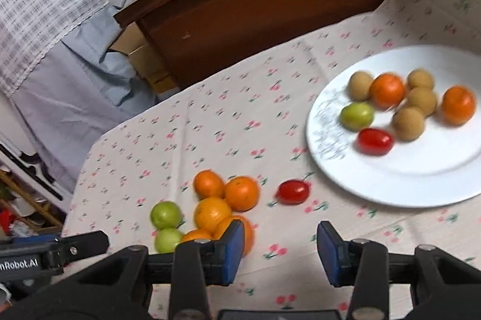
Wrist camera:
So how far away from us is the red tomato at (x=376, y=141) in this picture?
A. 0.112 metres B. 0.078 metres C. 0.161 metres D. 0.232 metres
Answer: D
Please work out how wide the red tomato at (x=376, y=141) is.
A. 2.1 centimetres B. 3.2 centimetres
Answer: A
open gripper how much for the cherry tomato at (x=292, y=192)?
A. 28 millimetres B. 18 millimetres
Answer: A
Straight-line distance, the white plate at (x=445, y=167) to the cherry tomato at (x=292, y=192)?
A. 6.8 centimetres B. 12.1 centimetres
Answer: B
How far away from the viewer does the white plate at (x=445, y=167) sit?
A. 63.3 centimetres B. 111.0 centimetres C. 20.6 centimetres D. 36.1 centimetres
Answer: C
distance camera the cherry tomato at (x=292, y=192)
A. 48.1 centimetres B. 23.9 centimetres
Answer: B
